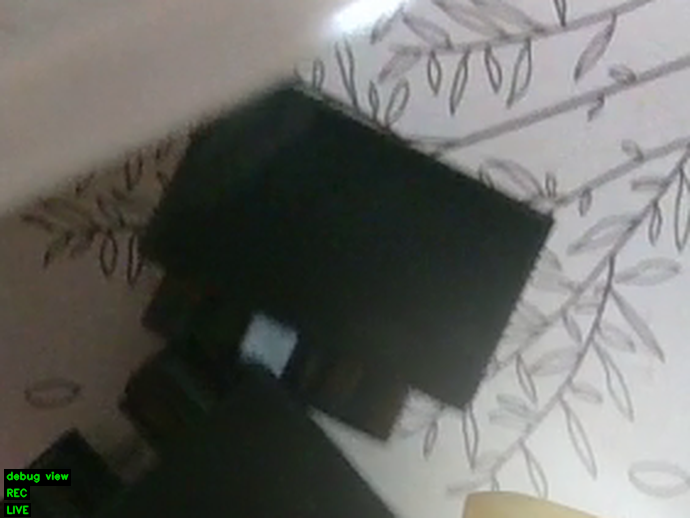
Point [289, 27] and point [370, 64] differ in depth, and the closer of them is point [289, 27].
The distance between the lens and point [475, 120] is 12 centimetres.
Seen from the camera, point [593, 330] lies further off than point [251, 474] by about 4 centimetres.
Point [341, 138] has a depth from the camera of 9 centimetres.
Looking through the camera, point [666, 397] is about 12 centimetres away.
